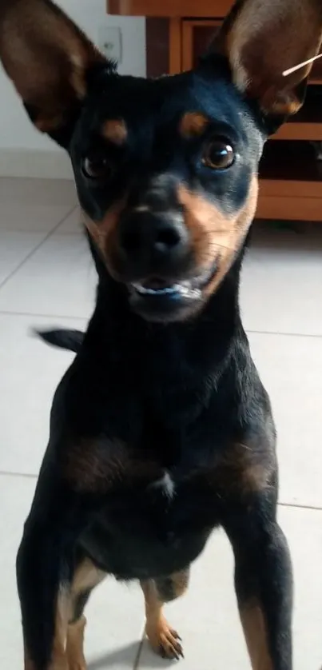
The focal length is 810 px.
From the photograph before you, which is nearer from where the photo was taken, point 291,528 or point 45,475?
point 45,475

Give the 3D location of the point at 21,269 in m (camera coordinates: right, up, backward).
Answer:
(-0.41, 0.19, -2.40)

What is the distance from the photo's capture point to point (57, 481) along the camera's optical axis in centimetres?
88

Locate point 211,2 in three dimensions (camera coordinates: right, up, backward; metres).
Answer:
(0.14, 0.91, -2.24)

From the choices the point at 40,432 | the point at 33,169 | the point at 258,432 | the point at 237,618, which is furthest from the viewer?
the point at 33,169

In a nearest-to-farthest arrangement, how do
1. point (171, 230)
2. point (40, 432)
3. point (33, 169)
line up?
point (171, 230)
point (40, 432)
point (33, 169)

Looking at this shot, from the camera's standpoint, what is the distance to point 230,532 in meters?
0.95

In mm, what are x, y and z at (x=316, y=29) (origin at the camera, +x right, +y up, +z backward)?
(178, 350, -936)

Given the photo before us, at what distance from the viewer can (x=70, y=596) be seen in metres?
0.97

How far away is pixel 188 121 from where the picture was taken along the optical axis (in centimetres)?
84

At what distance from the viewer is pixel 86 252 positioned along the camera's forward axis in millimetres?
2471

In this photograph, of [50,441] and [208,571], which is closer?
[50,441]

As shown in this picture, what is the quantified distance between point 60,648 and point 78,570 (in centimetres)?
13

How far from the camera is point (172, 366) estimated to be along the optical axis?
916 mm

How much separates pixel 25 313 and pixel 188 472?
129 cm

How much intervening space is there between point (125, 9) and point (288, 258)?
0.86 meters

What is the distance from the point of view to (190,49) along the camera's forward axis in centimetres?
234

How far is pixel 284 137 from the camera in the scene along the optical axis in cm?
243

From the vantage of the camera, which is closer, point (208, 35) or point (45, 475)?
point (45, 475)

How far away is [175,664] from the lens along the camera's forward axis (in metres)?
1.20

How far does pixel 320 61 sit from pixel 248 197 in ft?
5.43

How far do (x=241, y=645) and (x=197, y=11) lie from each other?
1.72 metres

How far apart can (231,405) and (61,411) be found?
191 millimetres
